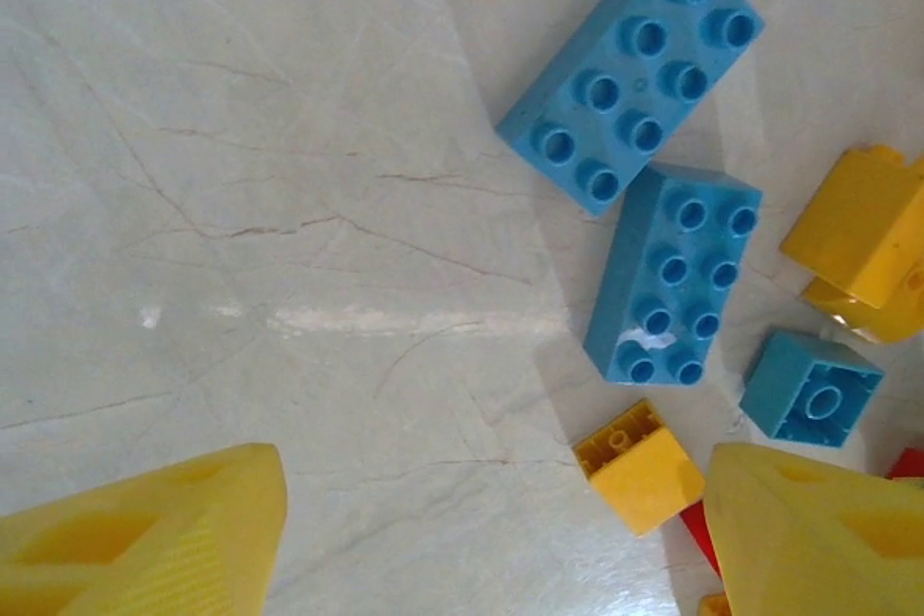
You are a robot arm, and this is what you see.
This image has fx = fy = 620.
Input: If you were moving the blue brick @ x=671, y=27 instead, would you move it right or left, as the camera sees it, to put it dead centre?
Output: left
Input: If this photo were flipped left to right, which half would the blue brick @ x=671, y=27 appear in, right or left?
Output: left
Input: Reading the photo right to left like a line of Arabic text, do you come to the yellow brick @ x=632, y=460 after or before the photo's centre?
Output: before
Input: Sliding a ruler held flat across the picture from its bottom edge upward, which of the blue lego @ x=689, y=219 or the yellow brick @ x=632, y=460 does the ruler reach first?
Output: the yellow brick
Input: For someone facing the lens head-on, which arm, right or left, could reach the blue lego @ x=689, y=219 without crossing their body?
Output: left
